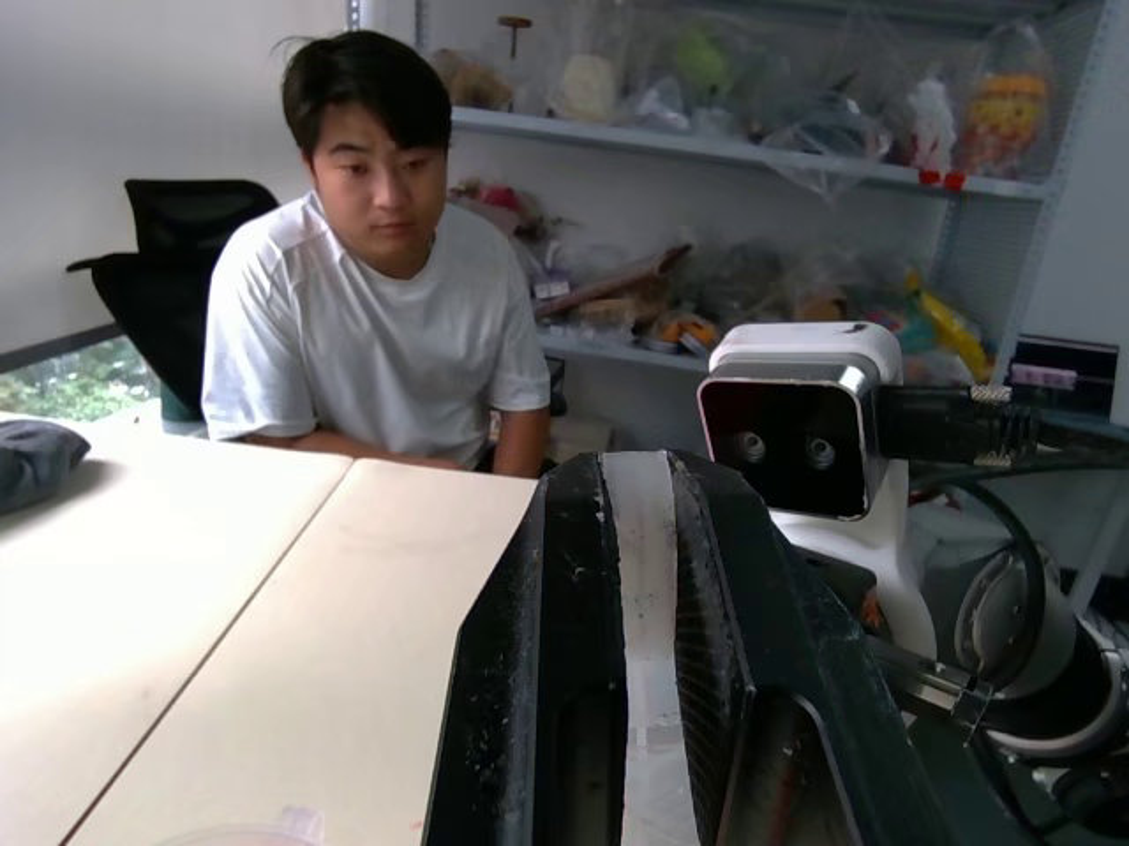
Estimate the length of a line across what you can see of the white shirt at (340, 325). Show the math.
Physical size ~ 46.0 cm
Endpoints: (208, 314), (537, 343)
Size in the image = sqrt((537 - 208)**2 + (343 - 314)**2) = 330 px
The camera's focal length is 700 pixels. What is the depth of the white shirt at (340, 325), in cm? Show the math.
Distance from the camera = focal length * physical size / size in the image = 700 * 46.0 / 330 = 97.6 cm
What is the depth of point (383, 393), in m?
0.983
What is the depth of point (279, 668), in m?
0.417
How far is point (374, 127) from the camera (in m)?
0.797
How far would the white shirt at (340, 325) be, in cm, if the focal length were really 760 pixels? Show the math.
Distance from the camera = focal length * physical size / size in the image = 760 * 46.0 / 330 = 105.9 cm
